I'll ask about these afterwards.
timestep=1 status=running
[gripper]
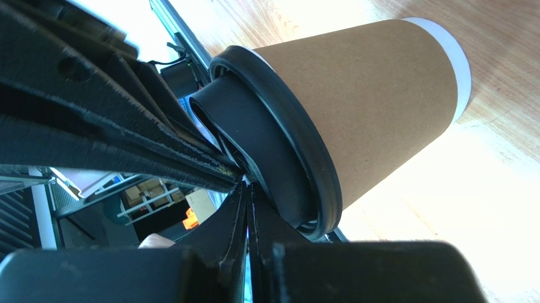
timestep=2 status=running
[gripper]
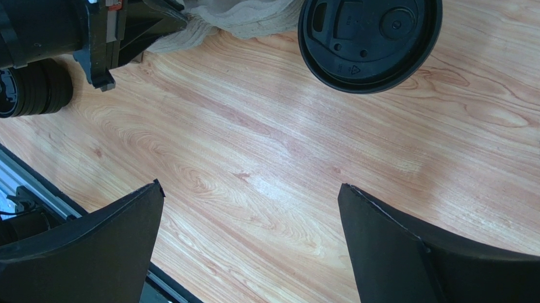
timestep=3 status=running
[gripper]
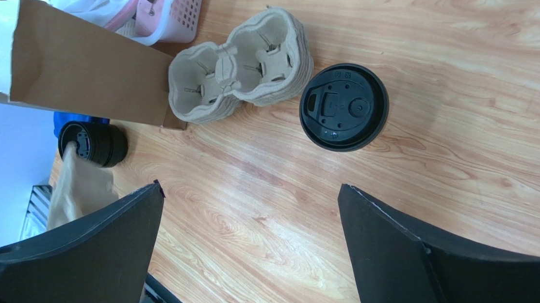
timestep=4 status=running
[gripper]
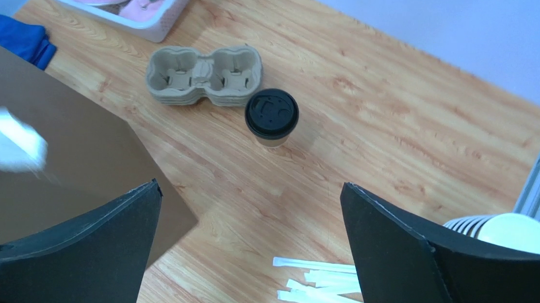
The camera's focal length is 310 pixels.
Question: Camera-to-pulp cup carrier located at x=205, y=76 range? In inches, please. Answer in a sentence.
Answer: From the lens, the pulp cup carrier located at x=205, y=76 is about 21.8 in away.

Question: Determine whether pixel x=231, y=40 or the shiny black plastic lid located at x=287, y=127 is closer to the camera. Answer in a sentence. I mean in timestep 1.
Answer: Of pixel x=231, y=40 and the shiny black plastic lid located at x=287, y=127, the one in front from the camera's view is the shiny black plastic lid located at x=287, y=127.

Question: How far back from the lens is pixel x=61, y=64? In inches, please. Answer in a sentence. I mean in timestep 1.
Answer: Seen from the camera, pixel x=61, y=64 lies at a depth of 3.8 in.

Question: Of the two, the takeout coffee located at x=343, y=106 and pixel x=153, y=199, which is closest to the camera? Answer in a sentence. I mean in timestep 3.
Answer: Between the takeout coffee located at x=343, y=106 and pixel x=153, y=199, the lens is nearest to pixel x=153, y=199.

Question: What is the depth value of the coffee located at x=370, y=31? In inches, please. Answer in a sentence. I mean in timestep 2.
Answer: The estimated depth of the coffee located at x=370, y=31 from the camera is 7.7 in.

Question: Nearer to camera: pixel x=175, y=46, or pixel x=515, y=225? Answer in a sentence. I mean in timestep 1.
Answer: Out of pixel x=175, y=46 and pixel x=515, y=225, closest to the camera is pixel x=515, y=225.

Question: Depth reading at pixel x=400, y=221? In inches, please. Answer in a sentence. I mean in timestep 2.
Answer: The camera is separated from pixel x=400, y=221 by 3.9 in.

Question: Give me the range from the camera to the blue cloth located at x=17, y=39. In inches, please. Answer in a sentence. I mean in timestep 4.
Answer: The range from the camera to the blue cloth located at x=17, y=39 is 25.1 in.

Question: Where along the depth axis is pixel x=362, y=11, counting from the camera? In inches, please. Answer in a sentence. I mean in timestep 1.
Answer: Pixel x=362, y=11 has a depth from the camera of 7.1 in.

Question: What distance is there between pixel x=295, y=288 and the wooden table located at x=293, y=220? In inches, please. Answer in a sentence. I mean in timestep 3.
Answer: A string stretched from pixel x=295, y=288 to the wooden table located at x=293, y=220 would measure 3.7 in.

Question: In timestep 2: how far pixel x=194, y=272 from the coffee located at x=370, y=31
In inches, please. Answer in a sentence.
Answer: A string stretched from pixel x=194, y=272 to the coffee located at x=370, y=31 would measure 14.9 in.

